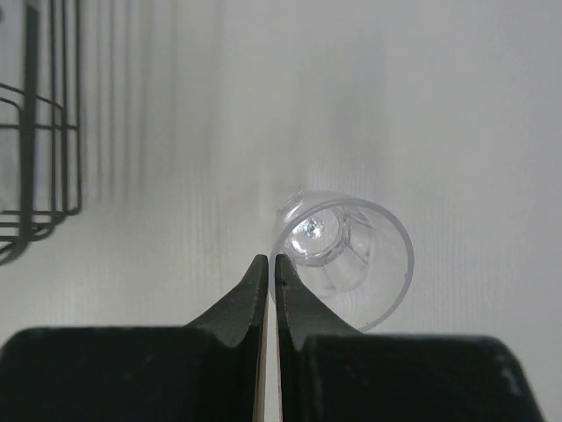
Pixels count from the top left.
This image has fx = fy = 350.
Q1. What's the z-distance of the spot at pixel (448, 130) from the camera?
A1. I'd say 0.274 metres.

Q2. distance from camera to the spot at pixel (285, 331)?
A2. Its depth is about 0.073 metres.

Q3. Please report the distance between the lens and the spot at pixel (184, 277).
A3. It's 0.272 metres away.

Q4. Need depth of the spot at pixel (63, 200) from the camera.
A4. Close to 0.261 metres.

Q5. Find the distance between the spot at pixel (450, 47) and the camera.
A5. The depth is 0.268 metres.

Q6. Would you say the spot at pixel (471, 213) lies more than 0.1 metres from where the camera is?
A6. yes

